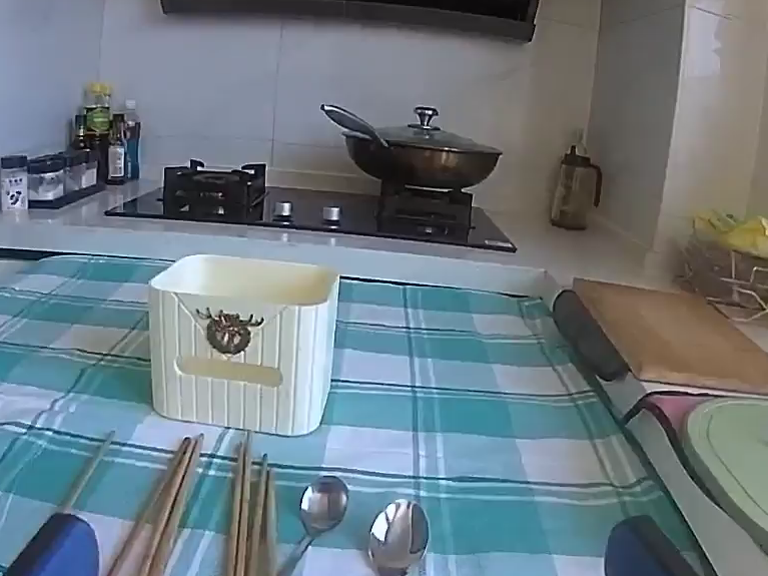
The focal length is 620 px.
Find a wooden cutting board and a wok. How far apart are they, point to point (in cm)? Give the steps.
Wooden cutting board: at (679, 340), depth: about 62.8 cm
Wok: at (418, 154), depth: about 106.4 cm
Gap across the image: about 41.3 cm
Depth gap = 106.4 - 62.8 = 43.6 cm
Total distance = sqrt(gap across the image^2 + depth gap^2) = sqrt(41.3^2 + 43.6^2) = 60.1 cm
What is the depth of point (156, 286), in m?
0.504
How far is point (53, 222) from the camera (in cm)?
97.1
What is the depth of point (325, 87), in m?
1.396
